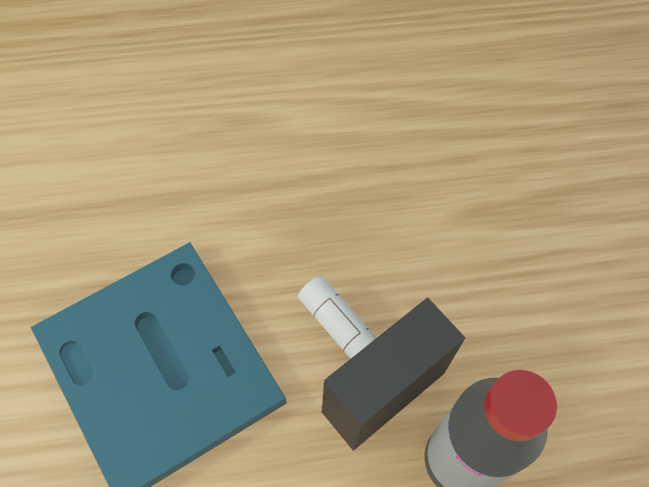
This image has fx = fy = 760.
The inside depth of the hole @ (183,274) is 1.0cm.
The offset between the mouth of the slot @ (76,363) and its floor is 0.4cm.
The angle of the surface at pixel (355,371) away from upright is 90 deg.
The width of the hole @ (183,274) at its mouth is 1.6cm.
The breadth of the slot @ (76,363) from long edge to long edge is 1.4cm.
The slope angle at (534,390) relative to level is 0 deg.
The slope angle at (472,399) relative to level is 70 deg.
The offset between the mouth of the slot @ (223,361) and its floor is 0.9cm.
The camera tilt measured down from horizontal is 65 deg.
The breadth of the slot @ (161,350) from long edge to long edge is 1.4cm.
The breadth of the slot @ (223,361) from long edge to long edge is 0.6cm.
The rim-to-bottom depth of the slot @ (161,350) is 0.9cm.
